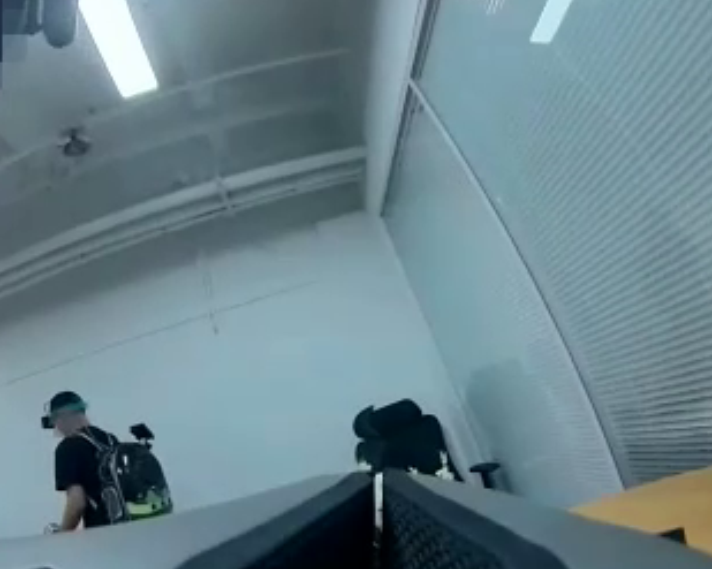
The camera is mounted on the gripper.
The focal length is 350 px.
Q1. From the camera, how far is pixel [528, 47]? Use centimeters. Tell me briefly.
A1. The depth of pixel [528, 47] is 78.3 centimeters.

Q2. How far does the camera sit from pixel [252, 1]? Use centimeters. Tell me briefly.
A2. Pixel [252, 1] has a depth from the camera of 188.2 centimeters.

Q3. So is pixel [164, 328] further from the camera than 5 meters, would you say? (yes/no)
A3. No.

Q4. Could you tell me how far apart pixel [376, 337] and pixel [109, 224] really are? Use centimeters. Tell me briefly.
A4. The distance from pixel [376, 337] to pixel [109, 224] is 191.9 centimeters.

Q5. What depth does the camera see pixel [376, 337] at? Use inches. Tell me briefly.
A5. Pixel [376, 337] lies at roughly 91.9 inches from the camera.

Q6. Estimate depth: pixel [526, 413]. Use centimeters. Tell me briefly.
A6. Measured from the camera, pixel [526, 413] is 129.1 centimeters away.

